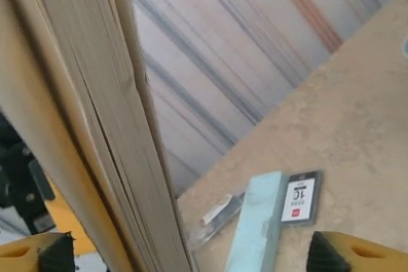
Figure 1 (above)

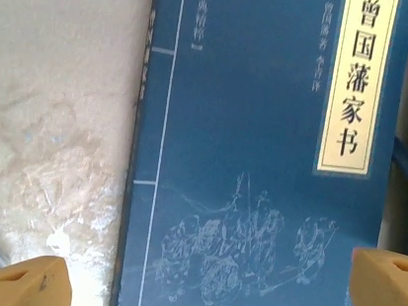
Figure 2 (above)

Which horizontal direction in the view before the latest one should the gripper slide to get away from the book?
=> Right.
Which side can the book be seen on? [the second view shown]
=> Right.
